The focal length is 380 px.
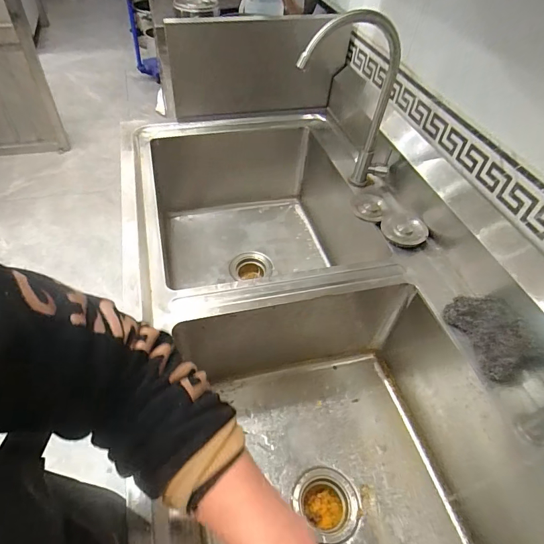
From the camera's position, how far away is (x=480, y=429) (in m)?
0.566

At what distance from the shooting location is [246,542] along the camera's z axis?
0.254 m

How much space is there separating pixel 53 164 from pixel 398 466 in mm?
2306

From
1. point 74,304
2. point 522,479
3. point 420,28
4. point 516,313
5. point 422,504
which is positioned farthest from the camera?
point 420,28

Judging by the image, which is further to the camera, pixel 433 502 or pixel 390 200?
pixel 390 200

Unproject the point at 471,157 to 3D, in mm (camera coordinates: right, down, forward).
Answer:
(344, -199, 670)

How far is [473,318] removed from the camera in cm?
57.7

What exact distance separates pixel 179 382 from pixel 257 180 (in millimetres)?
923

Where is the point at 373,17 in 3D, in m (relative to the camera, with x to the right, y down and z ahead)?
(0.159, -0.399, 0.600)

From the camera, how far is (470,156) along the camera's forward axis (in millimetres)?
672

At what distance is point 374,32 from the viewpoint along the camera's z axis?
87.8cm

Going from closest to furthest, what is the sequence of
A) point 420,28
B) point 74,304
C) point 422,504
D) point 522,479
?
point 74,304 < point 522,479 < point 422,504 < point 420,28

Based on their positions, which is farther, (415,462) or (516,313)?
(415,462)

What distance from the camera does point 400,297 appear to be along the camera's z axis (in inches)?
26.39

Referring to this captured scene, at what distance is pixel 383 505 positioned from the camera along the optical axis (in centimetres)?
65.5

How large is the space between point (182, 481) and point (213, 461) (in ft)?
0.084

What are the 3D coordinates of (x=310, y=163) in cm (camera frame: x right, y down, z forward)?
(10.6, -29.8, 104.7)

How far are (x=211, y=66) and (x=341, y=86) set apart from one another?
0.344 metres

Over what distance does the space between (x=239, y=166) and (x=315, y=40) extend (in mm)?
555

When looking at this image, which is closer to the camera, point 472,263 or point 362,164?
point 472,263

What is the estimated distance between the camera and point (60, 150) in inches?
83.65

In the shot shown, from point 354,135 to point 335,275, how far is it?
49.3cm

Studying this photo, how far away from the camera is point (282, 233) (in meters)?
1.075
